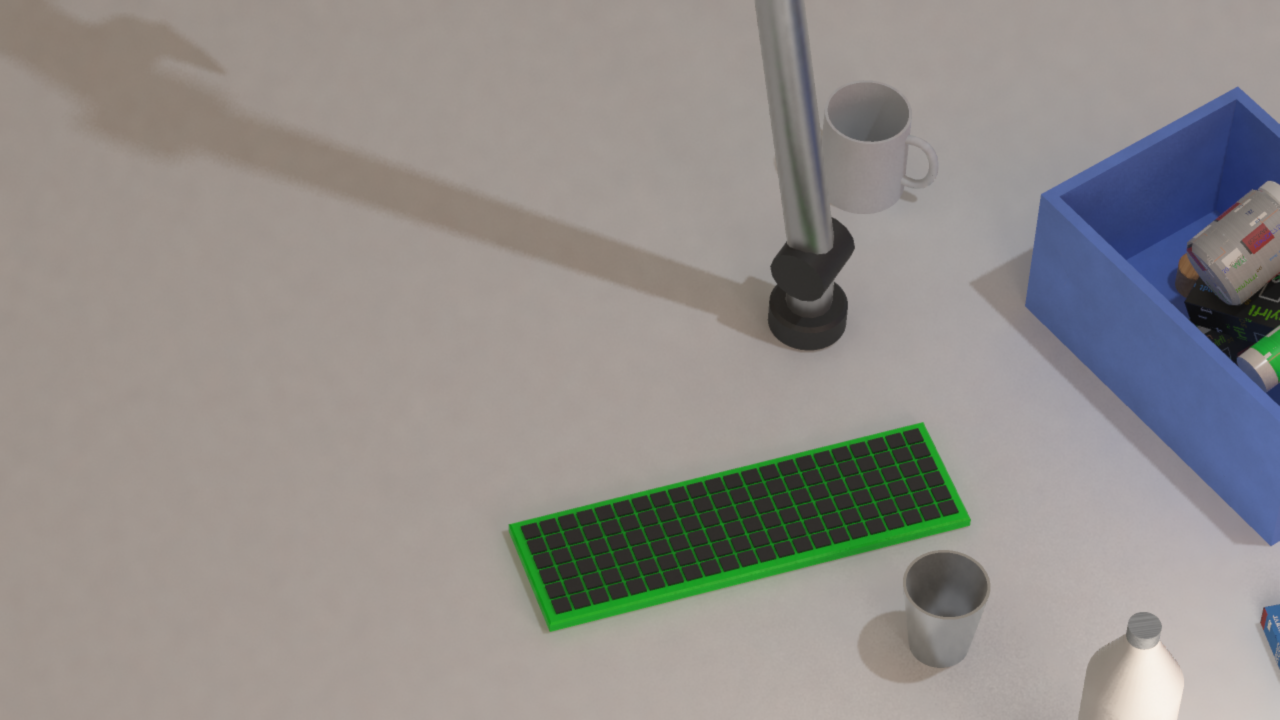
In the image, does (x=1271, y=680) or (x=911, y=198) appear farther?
(x=911, y=198)

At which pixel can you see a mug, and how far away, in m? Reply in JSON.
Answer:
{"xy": [870, 147], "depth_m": 4.802}

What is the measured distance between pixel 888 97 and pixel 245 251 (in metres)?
0.68

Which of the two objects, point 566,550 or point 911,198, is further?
point 911,198

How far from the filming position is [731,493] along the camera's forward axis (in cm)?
461.2

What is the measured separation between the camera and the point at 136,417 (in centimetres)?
467.3

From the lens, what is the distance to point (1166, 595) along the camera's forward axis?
14.988 ft

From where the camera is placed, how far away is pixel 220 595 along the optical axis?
14.870 ft

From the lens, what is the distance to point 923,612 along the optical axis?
442.9cm

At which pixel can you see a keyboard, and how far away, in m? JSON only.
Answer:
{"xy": [737, 526], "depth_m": 4.585}

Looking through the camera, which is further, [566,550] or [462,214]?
[462,214]

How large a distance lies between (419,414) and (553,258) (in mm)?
249

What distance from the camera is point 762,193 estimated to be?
489.4cm

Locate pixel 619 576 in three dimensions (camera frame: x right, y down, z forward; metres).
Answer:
(-0.020, 0.209, 4.541)

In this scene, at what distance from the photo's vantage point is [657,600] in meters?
4.53

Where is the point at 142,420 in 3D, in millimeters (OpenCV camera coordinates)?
(-494, 60, 4670)

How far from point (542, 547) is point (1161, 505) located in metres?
0.62

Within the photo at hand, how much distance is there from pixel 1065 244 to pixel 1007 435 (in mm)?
199

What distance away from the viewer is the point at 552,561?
4550mm
